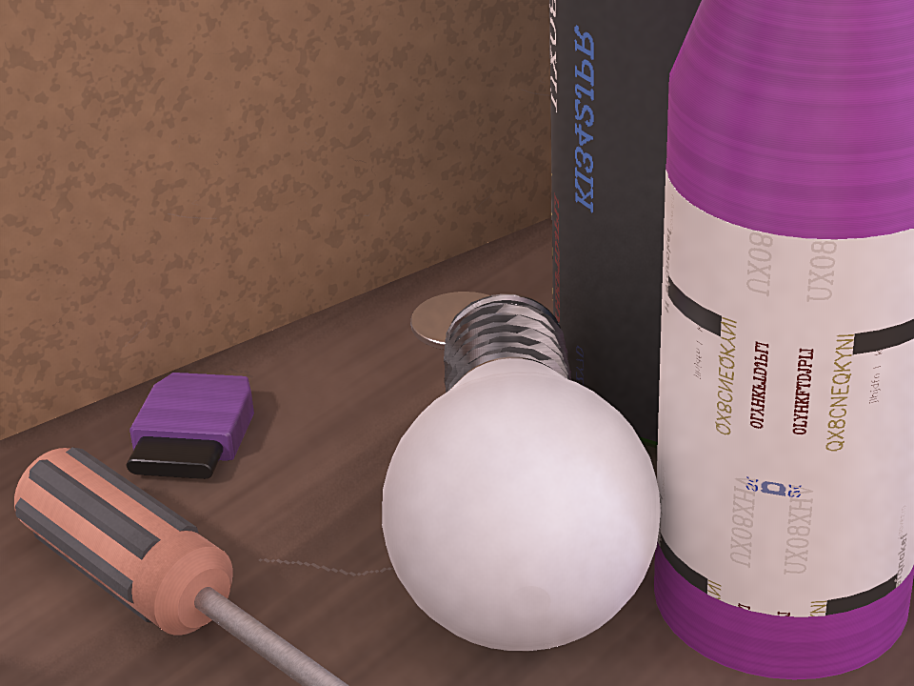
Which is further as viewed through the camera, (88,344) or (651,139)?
(88,344)

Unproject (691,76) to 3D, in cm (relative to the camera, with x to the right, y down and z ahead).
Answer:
(3.6, -4.1, 25.4)

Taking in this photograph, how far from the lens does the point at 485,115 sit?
1.375ft

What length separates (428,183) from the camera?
16.42 inches

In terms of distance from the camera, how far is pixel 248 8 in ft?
1.193

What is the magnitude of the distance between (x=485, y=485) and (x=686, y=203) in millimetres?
58

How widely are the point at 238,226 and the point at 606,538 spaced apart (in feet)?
0.471

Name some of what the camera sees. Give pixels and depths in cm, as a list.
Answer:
- bulb (518, 490): 27.7 cm

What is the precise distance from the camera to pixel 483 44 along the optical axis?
0.409 m

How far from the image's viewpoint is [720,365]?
0.269 metres

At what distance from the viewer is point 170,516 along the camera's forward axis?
0.315m

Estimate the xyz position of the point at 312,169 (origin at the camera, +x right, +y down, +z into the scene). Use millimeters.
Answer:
(-34, -41, 393)

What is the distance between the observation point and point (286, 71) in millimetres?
377

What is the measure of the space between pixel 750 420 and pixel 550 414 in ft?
0.114

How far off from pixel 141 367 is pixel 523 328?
4.05 inches

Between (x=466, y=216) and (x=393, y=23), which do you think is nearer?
(x=393, y=23)

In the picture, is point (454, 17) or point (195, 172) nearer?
point (195, 172)

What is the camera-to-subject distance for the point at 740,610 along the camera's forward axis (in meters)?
0.293
